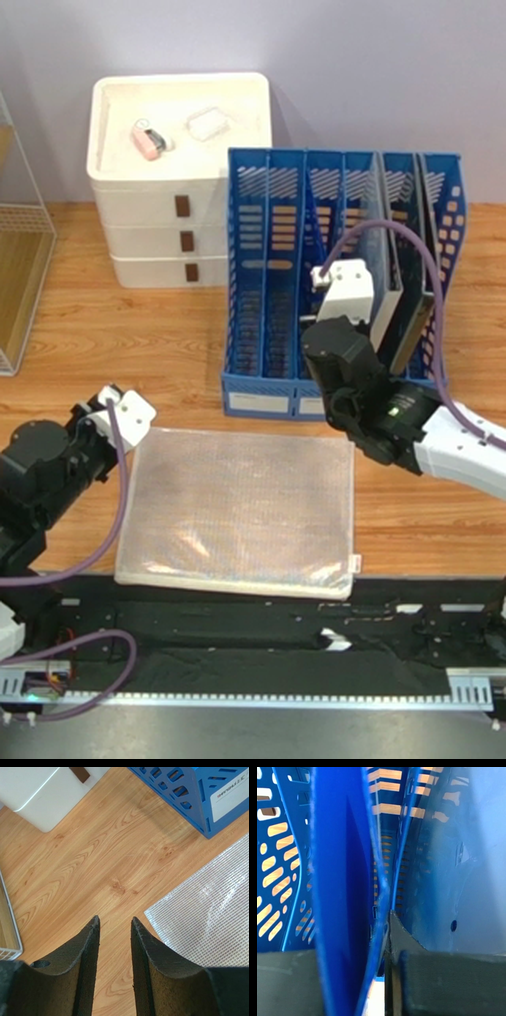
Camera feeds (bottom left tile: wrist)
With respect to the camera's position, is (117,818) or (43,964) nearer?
(43,964)

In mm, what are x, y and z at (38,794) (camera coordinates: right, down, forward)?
(-153, -172, 391)

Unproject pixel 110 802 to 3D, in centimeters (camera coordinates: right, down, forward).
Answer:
(-2.5, -16.3, 40.8)

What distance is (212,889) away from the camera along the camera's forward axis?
0.285 m

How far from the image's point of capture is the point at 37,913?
0.402 meters

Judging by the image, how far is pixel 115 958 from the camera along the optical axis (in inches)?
12.27

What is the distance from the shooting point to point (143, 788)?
385mm

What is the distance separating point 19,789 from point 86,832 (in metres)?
0.131

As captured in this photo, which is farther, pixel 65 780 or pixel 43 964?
pixel 65 780

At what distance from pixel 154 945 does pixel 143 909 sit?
0.221 m

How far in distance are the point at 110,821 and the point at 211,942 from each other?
25.6cm

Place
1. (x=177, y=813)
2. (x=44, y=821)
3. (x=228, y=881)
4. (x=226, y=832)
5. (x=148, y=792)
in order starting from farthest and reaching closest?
(x=44, y=821) > (x=148, y=792) > (x=177, y=813) > (x=226, y=832) > (x=228, y=881)

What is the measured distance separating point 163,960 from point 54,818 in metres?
0.428

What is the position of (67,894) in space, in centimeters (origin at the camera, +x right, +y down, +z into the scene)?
(-10.0, 0.6, 38.5)

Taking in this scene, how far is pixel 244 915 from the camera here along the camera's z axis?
261 mm

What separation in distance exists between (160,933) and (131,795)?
0.245 meters

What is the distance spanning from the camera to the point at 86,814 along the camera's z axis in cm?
42.6

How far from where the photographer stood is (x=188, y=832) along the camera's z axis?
1.060ft

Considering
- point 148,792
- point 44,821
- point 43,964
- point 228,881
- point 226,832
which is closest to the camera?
point 43,964

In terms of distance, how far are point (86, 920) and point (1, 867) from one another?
27.9 centimetres

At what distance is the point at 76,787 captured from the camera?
0.423 m

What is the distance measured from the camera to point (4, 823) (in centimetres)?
54.3

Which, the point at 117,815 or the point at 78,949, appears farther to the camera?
the point at 117,815
